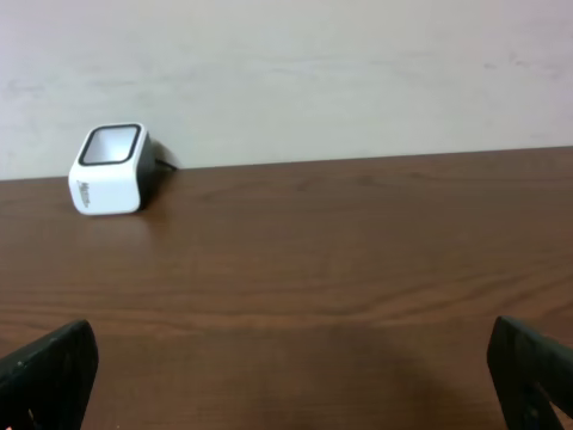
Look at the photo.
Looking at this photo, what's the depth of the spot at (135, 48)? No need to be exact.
Around 52 cm.
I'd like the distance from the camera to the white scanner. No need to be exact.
Around 47 cm.
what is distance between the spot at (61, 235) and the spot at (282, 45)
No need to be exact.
Around 37 cm.
